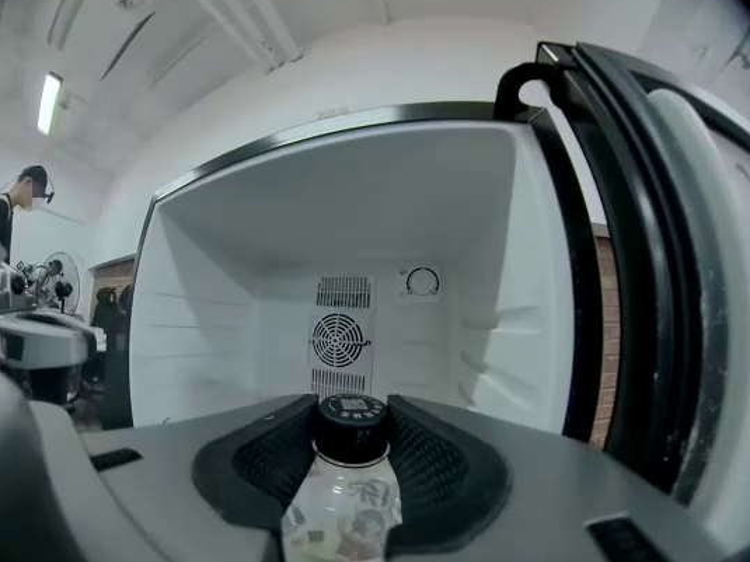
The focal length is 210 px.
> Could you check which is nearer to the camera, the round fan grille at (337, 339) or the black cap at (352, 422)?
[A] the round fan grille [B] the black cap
[B] the black cap
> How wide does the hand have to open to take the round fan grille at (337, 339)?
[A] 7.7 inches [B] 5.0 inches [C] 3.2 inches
[C] 3.2 inches
